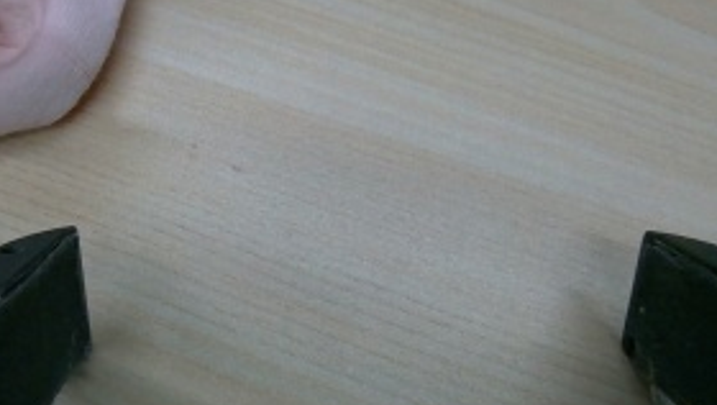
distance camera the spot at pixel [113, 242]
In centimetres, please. Roughly 10.2 cm from the viewpoint.
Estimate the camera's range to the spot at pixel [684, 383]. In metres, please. Somewhere near 0.078 m.
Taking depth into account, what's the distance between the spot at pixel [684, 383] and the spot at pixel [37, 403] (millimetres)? I get 85 mm.
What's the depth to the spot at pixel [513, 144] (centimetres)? Approximately 11.9 cm.
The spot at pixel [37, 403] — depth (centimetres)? 6.7 cm.
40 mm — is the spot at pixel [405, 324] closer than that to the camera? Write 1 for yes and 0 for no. 0
